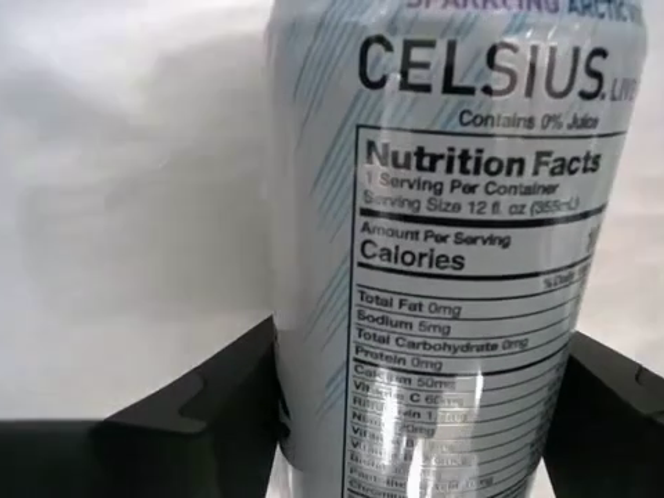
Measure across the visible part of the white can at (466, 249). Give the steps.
Real size ≈ 5.1 cm
Edge pixels: (271, 249), (594, 249)
Apparent size = 594 − 271 = 323 px
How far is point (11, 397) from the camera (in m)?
0.115
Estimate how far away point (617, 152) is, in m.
0.064
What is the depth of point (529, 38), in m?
0.051
